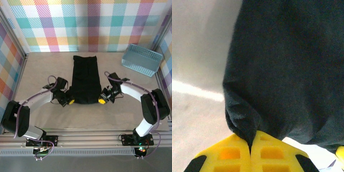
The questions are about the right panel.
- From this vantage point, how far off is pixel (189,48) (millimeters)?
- ~94 millimeters
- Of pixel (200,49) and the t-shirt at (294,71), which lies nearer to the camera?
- Pixel (200,49)
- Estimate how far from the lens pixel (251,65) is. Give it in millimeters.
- ~124 millimeters
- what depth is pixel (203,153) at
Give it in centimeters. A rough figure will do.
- ~6 centimeters
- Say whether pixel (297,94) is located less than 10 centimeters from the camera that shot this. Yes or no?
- No
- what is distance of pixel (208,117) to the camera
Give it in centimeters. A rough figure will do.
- ~13 centimeters
